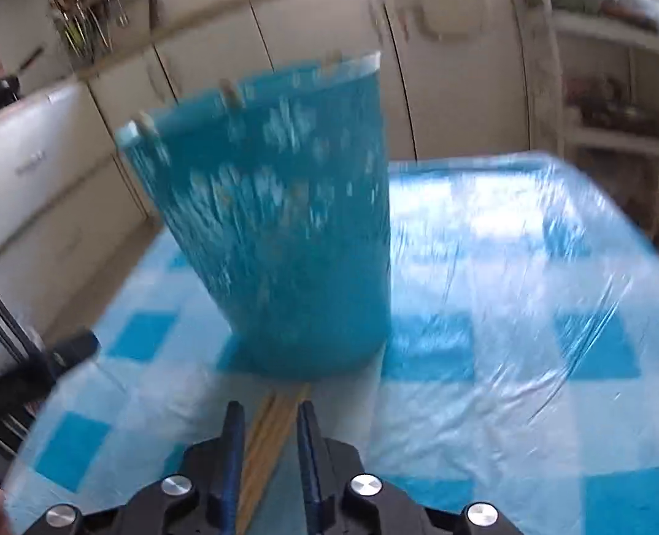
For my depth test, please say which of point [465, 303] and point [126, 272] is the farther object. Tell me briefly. Point [126, 272], it's more distant.
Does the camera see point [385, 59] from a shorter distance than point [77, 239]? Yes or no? yes
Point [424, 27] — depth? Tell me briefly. 85.4 centimetres, roughly.
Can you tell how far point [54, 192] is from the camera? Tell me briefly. 99.3 centimetres.
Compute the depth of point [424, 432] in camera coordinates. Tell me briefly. It's 17.2 centimetres away.
